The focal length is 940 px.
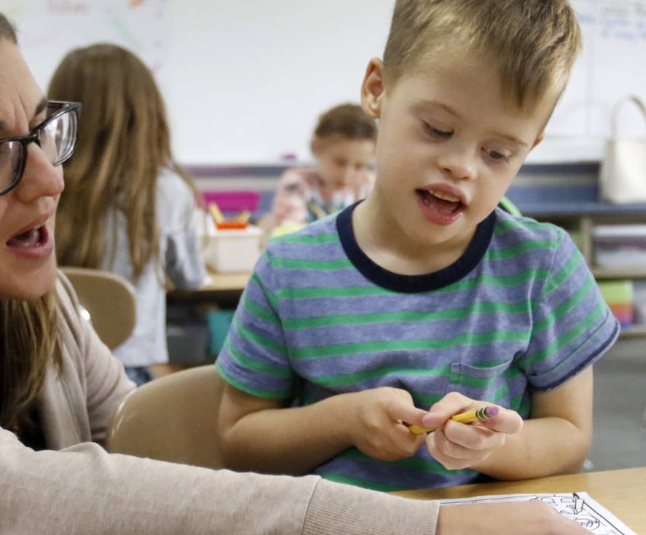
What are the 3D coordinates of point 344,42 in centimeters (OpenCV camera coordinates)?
(11, -116, 494)

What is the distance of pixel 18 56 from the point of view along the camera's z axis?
3.27 ft

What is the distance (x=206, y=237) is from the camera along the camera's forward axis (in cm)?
310

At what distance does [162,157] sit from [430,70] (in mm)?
1584

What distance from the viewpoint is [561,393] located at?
1197 millimetres

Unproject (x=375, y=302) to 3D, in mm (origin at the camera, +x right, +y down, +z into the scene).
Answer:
(66, 44, 1201)

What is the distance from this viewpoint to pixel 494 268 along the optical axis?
122 centimetres

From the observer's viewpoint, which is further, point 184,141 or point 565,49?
point 184,141

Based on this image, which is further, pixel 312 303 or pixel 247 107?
pixel 247 107

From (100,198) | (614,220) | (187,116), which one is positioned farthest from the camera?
(614,220)

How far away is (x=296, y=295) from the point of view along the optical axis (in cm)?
121

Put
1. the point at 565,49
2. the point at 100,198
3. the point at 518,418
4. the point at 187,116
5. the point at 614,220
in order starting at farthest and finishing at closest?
the point at 614,220 > the point at 187,116 > the point at 100,198 > the point at 565,49 > the point at 518,418

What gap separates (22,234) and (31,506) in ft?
1.26

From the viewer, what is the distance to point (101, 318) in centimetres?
205

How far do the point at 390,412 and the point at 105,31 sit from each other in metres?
3.87

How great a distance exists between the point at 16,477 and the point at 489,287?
679mm

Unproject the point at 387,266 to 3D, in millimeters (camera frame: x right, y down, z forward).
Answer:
(83, -1, 1228)

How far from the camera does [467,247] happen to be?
4.03 ft

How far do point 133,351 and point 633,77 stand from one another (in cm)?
404

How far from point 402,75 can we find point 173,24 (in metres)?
3.67

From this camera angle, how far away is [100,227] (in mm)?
2367

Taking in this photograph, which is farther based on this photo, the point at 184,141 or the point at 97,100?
the point at 184,141

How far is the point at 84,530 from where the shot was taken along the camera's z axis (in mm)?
689
